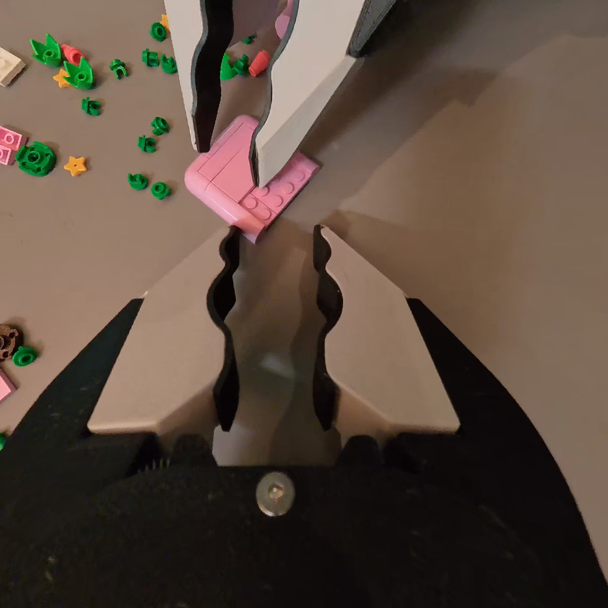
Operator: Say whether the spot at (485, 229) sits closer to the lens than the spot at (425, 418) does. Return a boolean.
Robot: false
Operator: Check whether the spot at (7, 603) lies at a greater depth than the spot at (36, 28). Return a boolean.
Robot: false
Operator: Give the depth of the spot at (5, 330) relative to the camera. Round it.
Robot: 13 centimeters
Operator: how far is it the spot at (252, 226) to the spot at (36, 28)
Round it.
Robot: 16 centimeters
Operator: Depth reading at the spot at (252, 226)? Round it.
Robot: 14 centimeters
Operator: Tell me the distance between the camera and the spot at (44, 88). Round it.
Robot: 15 centimeters
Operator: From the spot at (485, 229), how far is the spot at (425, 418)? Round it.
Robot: 12 centimeters
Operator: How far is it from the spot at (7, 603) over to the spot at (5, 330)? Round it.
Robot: 13 centimeters
